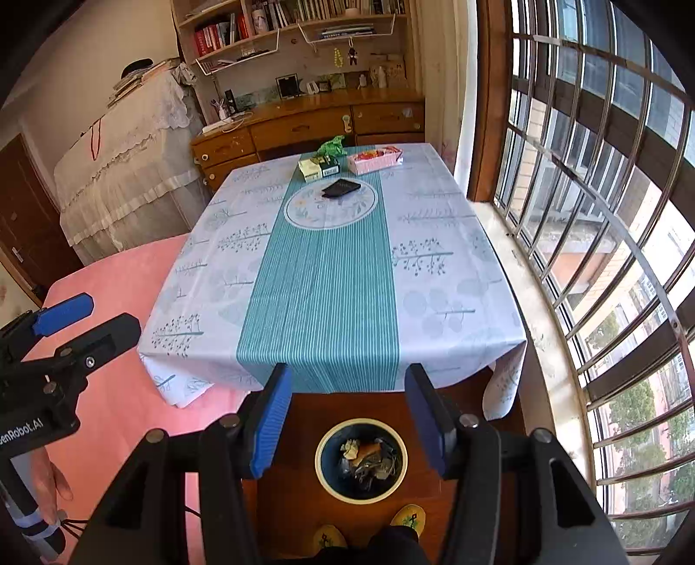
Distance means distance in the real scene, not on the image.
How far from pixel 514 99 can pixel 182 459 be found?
116.6cm

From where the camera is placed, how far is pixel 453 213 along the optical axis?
47.9cm

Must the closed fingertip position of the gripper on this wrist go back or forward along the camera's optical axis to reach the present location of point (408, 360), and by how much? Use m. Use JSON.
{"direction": "forward", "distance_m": 0.209}

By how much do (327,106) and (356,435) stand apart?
51.37 inches

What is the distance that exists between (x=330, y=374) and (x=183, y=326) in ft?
0.885

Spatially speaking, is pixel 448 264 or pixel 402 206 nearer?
pixel 448 264

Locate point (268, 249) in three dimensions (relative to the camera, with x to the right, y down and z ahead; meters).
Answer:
(-0.150, -0.094, 0.482)

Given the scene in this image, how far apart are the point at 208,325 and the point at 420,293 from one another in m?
0.339

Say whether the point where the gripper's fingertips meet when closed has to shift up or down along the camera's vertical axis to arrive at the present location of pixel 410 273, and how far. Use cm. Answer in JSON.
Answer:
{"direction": "up", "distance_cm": 7.6}

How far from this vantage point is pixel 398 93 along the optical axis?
39.48 inches

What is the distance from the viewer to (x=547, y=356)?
60.6 centimetres

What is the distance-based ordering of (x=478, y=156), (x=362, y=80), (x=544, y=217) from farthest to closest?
(x=362, y=80), (x=478, y=156), (x=544, y=217)

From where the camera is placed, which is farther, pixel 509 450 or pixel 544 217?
pixel 544 217

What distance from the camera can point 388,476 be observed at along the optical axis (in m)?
0.681

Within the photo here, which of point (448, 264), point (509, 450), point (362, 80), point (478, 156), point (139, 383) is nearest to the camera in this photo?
point (509, 450)

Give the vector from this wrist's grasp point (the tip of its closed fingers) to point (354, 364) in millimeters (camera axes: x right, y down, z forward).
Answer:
(7, 51, 220)

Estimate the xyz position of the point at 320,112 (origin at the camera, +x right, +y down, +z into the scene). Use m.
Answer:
(-0.125, -0.840, 0.978)

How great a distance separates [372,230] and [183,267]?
408mm

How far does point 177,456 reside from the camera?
0.062m

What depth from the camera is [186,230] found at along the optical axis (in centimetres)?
133.7

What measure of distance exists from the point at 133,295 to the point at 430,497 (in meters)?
1.205

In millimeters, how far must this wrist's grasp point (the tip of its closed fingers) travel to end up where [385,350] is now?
212

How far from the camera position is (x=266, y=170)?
2.315 feet

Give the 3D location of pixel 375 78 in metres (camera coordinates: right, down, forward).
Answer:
(0.155, -1.253, 1.116)

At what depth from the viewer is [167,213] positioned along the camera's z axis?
1.224 meters

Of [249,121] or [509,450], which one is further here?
[249,121]

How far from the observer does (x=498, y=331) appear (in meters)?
0.324
